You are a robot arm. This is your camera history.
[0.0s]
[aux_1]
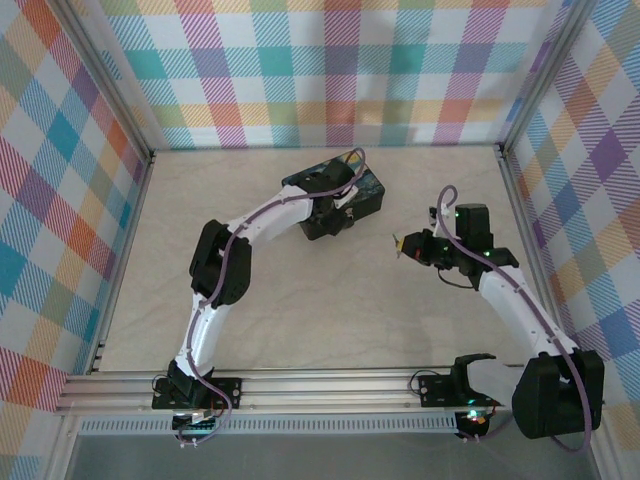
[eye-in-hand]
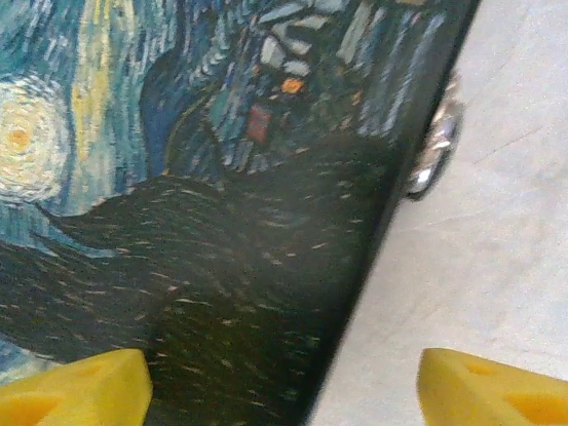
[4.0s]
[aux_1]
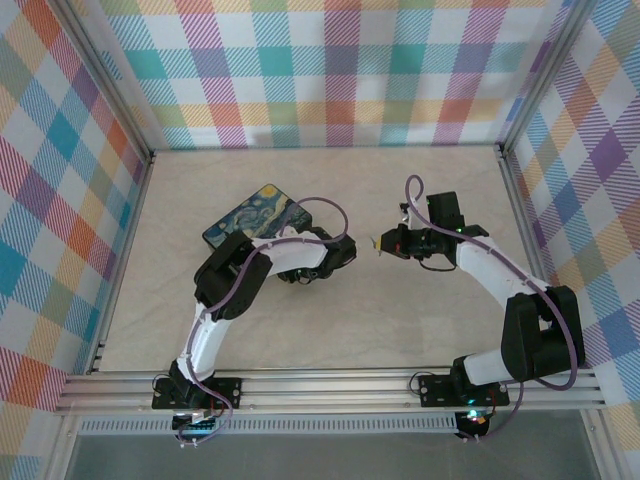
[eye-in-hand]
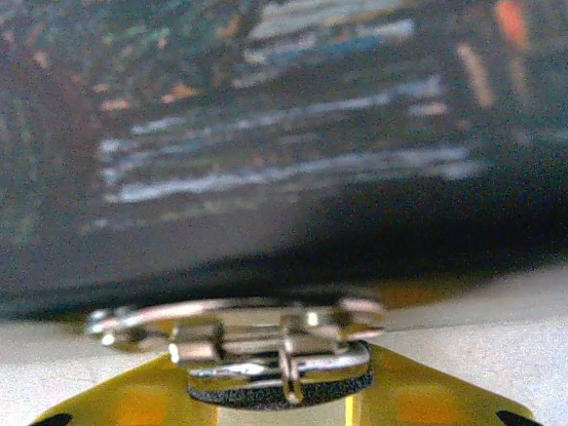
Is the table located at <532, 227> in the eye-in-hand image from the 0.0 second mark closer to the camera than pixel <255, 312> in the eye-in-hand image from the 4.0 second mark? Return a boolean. false
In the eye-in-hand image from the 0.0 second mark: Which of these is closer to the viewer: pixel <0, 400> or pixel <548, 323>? pixel <0, 400>
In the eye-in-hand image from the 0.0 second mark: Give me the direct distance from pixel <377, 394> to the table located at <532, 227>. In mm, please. 88mm
